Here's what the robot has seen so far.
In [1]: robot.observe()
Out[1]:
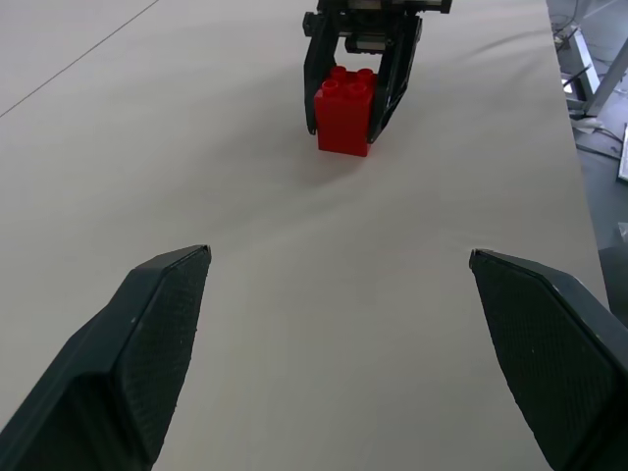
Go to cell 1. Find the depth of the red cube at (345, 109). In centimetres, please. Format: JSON {"result_cm": 22.1}
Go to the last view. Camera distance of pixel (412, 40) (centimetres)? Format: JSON {"result_cm": 22.3}
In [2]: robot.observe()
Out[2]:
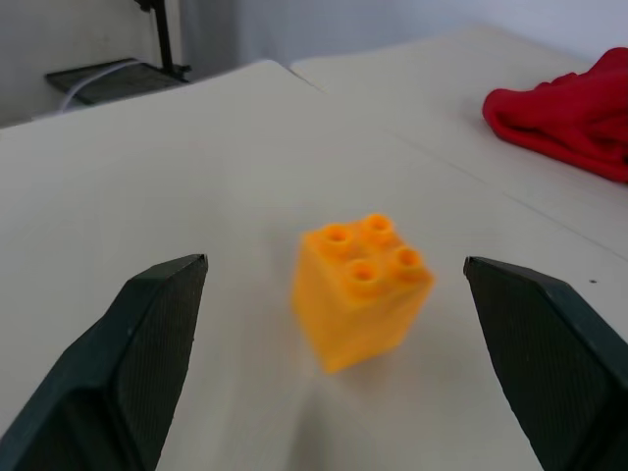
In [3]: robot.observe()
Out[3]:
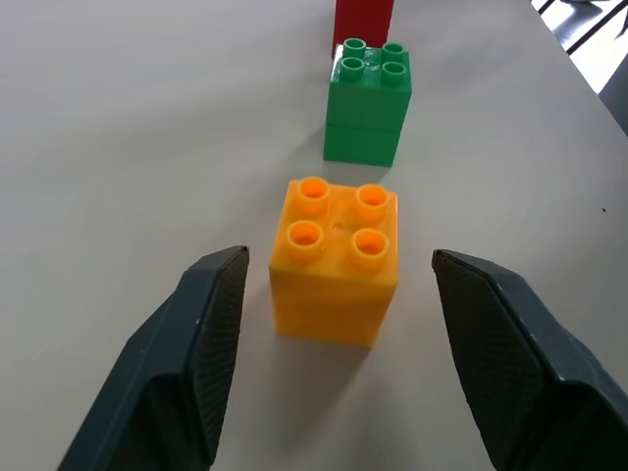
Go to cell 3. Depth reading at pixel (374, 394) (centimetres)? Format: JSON {"result_cm": 10.6}
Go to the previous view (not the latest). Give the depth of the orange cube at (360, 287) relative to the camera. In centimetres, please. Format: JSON {"result_cm": 11.9}
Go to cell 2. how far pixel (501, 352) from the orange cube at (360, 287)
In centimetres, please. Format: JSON {"result_cm": 4.6}
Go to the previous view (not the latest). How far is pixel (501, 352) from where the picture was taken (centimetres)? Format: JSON {"result_cm": 8.2}
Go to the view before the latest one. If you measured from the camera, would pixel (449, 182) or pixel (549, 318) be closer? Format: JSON {"result": "pixel (549, 318)"}
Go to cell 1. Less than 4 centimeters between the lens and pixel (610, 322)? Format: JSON {"result": false}
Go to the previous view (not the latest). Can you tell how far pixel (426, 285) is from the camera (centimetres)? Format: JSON {"result_cm": 12.5}
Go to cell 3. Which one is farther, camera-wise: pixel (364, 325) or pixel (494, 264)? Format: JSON {"result": "pixel (364, 325)"}
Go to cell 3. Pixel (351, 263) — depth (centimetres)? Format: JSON {"result_cm": 9.5}
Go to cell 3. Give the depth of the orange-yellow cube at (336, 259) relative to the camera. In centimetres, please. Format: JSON {"result_cm": 9.6}
